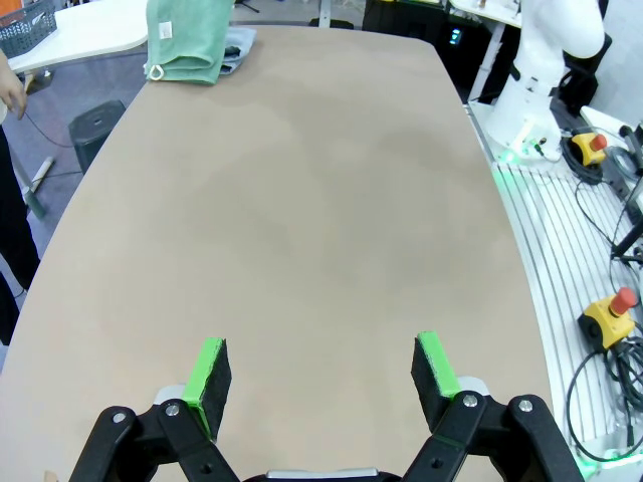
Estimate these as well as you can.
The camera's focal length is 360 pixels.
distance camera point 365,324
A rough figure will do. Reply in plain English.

The distance between the lens and point 365,324 is 35 cm.

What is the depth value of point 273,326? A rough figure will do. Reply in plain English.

The distance between the lens and point 273,326 is 34 cm.

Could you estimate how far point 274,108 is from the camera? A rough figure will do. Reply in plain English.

In this image, the depth of point 274,108 is roughly 55 cm.

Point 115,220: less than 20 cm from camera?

nope

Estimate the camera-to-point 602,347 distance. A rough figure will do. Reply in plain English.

Point 602,347 is at a depth of 46 cm.

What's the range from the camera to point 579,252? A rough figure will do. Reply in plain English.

Point 579,252 has a depth from the camera of 60 cm.

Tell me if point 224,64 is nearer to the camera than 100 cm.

yep

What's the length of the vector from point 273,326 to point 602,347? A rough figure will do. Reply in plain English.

The vector from point 273,326 to point 602,347 has a length of 53 cm.

